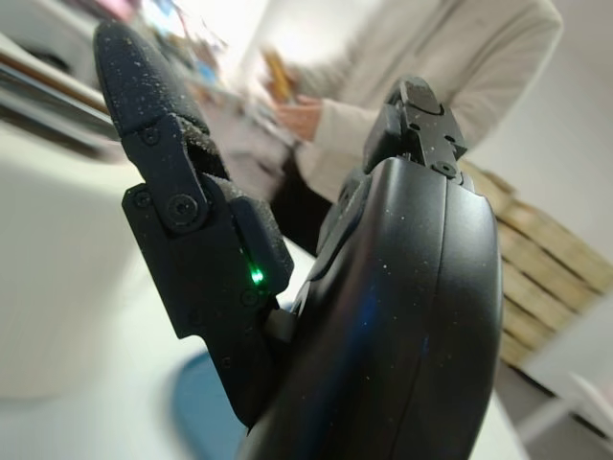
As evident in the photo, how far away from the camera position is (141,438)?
18.9 centimetres

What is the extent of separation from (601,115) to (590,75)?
13.87 inches

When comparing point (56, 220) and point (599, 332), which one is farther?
point (599, 332)

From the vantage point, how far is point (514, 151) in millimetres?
2525

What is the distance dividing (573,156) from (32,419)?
3505mm

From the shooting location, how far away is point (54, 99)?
0.487 ft

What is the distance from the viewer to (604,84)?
2335mm

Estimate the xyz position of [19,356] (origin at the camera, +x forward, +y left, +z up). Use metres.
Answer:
(0.142, 0.141, -0.066)

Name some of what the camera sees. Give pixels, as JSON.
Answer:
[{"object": "toast", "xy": [276, 76]}]

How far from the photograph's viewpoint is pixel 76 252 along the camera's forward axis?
0.13m

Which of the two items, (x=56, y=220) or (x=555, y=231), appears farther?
(x=555, y=231)

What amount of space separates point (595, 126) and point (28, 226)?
3.61 meters

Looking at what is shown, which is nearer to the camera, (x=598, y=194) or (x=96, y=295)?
(x=96, y=295)

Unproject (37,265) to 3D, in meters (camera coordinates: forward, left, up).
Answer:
(0.122, 0.112, -0.017)

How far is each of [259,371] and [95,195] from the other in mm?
100

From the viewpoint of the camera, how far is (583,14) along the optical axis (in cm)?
215.0

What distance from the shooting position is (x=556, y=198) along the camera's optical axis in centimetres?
252.9

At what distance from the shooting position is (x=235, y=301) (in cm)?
7.1
